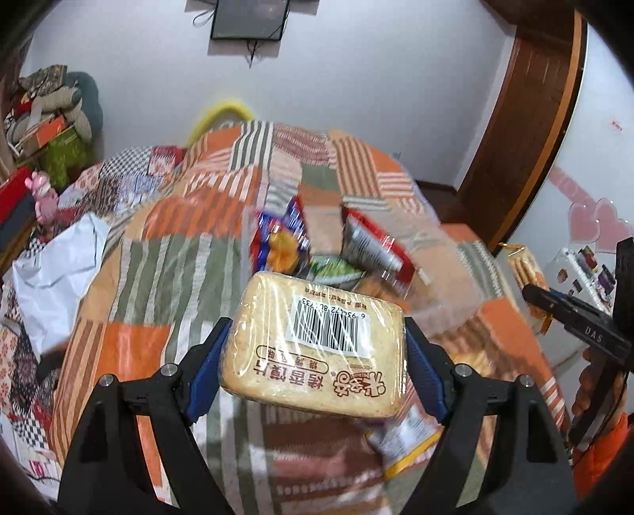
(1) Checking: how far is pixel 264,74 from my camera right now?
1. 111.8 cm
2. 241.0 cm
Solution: 1
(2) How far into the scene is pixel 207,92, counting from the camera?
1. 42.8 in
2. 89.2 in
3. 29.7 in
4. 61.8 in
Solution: 1
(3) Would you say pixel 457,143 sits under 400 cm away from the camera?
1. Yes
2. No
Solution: 1
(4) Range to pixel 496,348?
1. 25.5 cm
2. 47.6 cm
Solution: 1
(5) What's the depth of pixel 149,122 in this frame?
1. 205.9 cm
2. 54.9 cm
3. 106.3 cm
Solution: 3
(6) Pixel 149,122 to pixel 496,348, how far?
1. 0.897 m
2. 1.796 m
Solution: 2
